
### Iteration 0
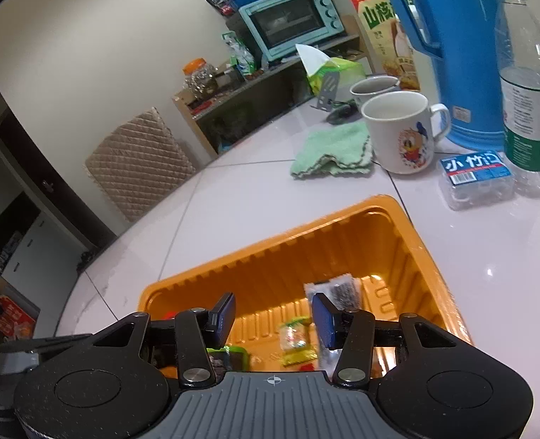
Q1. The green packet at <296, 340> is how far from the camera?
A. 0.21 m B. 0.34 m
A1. A

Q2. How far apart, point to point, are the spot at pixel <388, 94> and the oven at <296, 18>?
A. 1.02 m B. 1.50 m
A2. A

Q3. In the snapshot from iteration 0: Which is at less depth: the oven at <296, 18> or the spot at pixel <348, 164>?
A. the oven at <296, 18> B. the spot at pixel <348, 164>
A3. B


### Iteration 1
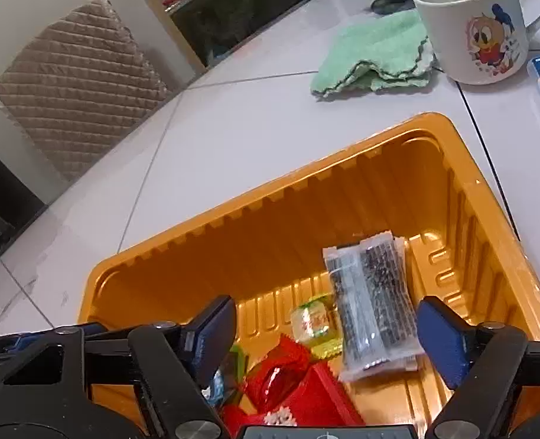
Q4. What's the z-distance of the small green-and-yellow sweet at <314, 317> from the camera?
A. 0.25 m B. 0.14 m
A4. A

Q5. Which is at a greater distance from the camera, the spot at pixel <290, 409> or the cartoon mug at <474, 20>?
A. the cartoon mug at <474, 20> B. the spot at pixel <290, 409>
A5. A

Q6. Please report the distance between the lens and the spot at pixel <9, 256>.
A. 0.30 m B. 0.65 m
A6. B

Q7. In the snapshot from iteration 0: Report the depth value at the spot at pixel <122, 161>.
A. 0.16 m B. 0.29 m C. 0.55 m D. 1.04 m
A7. D

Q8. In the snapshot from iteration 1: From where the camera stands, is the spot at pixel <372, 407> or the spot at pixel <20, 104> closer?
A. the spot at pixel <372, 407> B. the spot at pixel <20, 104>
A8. A

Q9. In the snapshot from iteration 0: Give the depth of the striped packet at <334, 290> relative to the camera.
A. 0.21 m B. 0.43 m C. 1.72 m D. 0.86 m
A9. A

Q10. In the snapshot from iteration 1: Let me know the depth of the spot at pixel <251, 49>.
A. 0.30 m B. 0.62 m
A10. B

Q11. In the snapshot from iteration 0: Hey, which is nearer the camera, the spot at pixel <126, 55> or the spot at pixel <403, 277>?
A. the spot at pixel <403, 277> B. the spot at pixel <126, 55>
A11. A

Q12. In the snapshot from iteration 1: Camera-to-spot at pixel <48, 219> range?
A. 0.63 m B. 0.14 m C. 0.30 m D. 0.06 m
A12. A

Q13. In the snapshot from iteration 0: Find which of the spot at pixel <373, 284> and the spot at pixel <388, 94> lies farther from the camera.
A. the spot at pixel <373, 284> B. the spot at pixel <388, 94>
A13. B

